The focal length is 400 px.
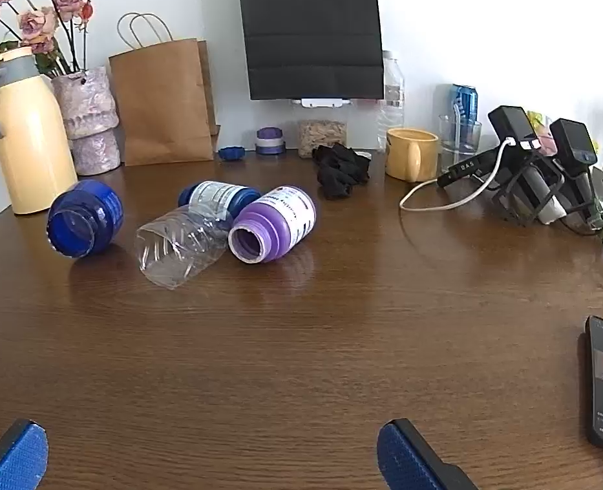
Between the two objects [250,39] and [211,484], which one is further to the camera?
[250,39]

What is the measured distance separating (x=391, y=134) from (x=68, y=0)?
0.62 m

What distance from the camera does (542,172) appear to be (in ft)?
1.76

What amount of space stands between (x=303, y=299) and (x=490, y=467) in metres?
0.22

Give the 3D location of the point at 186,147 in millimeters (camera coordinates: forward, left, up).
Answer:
(786, 230, 207)

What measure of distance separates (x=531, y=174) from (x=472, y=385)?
407 millimetres

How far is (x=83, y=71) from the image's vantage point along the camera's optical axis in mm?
661

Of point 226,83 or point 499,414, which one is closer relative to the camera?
point 499,414

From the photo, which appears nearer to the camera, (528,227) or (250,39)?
(528,227)

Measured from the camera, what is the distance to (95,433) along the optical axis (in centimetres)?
21.7

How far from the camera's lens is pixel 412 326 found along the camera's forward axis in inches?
12.87

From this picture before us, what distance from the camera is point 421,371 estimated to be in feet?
0.92

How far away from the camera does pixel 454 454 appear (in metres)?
0.21

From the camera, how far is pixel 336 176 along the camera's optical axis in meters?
0.59

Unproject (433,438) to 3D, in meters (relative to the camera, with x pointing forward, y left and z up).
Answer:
(0.226, -0.092, -0.119)

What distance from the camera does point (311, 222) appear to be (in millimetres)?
442

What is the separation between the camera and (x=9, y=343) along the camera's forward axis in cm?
29.0

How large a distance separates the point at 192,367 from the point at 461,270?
0.30m

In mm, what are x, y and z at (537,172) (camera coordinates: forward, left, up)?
(528, -367, 121)

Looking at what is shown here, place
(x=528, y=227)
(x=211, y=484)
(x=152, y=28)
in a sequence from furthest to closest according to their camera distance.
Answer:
(x=152, y=28)
(x=528, y=227)
(x=211, y=484)

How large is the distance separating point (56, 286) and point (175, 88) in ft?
1.68

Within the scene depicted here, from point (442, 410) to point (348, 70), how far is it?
0.61m

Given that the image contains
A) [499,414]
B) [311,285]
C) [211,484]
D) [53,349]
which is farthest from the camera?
[311,285]
